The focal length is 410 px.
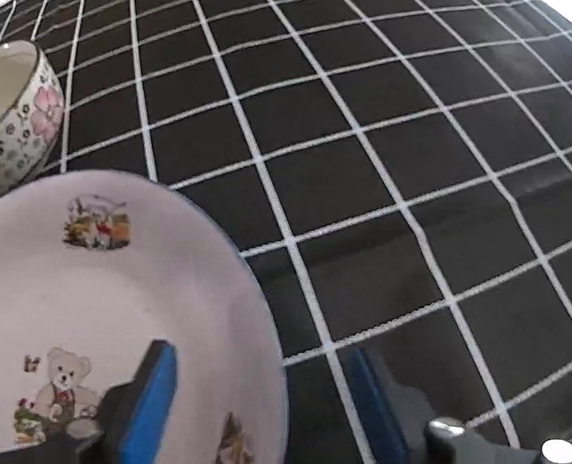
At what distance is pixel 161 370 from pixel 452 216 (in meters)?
0.129

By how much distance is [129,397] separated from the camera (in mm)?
84

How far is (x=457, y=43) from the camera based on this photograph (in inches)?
8.76

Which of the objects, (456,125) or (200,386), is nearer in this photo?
(200,386)

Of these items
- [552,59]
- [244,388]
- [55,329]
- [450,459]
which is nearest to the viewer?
[450,459]

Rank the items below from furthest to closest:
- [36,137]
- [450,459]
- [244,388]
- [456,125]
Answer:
[456,125] > [36,137] > [244,388] > [450,459]

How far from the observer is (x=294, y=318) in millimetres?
147

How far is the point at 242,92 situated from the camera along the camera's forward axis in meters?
0.209

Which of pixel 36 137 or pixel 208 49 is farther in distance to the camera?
pixel 208 49

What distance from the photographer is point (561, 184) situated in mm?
166

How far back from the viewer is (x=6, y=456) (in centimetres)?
6.3

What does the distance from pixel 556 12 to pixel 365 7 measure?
17.2cm

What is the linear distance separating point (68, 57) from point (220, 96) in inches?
5.84

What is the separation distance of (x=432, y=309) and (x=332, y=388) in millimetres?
48

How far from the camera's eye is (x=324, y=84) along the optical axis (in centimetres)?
20.8

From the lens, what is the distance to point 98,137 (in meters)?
0.204

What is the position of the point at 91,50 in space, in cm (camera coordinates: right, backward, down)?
(-14.2, -25.4, -13.6)

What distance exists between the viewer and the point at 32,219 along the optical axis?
0.150 m

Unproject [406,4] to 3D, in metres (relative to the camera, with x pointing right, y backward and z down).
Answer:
(0.087, -0.247, -0.161)

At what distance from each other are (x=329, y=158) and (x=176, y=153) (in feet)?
0.244

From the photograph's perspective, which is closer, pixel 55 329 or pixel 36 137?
pixel 55 329

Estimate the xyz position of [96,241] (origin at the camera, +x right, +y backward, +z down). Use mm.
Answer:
(-78, -154, 4)

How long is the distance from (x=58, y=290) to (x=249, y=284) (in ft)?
0.302
